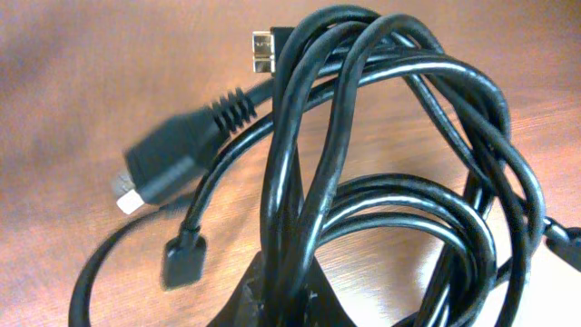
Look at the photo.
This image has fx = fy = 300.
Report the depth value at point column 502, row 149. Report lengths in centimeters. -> Depth: 11 cm.
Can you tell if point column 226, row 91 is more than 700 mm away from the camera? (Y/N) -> N
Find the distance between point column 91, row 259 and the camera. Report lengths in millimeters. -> 206 mm from the camera.
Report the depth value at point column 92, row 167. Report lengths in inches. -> Roughly 9 in.
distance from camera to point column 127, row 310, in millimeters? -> About 205 mm.
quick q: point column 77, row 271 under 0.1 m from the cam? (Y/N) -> N
